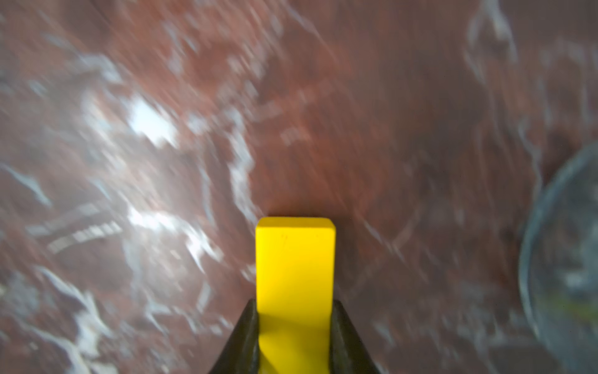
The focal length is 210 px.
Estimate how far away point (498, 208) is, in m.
0.101
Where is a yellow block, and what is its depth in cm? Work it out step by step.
Pixel: (293, 242)
Opposite edges: (256, 295), (332, 295)
Size in the image = 332 - 256 = 76 px
Actual size ≈ 2.8 cm
Depth = focal length * actual size / size in the image = 210 * 2.8 / 76 = 7.7 cm
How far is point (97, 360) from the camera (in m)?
0.100
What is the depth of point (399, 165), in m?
0.096
